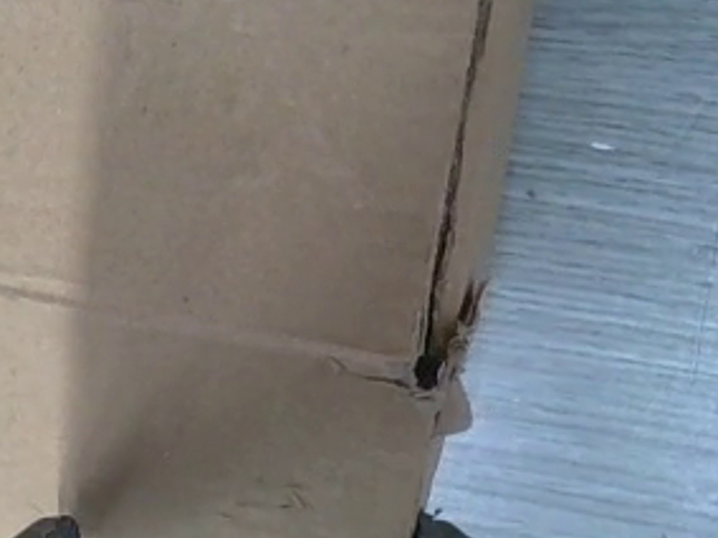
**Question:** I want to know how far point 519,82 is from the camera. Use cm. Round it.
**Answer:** From the viewpoint of this photo, point 519,82 is 20 cm away.

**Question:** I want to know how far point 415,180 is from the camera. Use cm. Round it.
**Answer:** From the viewpoint of this photo, point 415,180 is 13 cm away.

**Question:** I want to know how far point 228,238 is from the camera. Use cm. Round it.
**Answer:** From the viewpoint of this photo, point 228,238 is 14 cm away.

